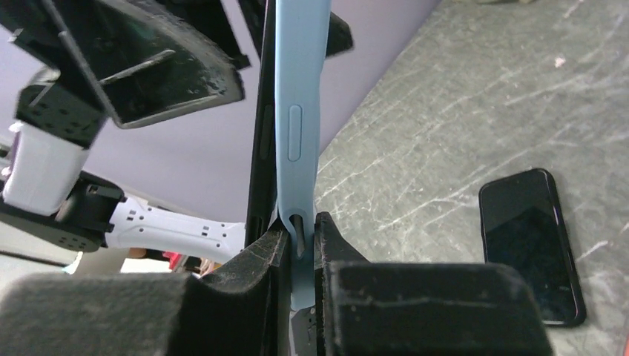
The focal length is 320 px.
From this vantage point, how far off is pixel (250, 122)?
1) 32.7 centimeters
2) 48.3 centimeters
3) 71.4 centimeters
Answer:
3)
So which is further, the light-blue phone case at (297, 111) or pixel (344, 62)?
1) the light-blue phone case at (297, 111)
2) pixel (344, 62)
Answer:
2)
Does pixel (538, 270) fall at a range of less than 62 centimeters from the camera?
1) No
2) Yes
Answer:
2)
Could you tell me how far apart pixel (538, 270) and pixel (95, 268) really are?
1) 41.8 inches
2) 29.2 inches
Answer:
1)
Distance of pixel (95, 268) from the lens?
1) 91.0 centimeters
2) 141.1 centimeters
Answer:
1)
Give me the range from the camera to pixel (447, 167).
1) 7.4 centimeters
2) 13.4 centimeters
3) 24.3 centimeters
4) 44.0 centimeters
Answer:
4)
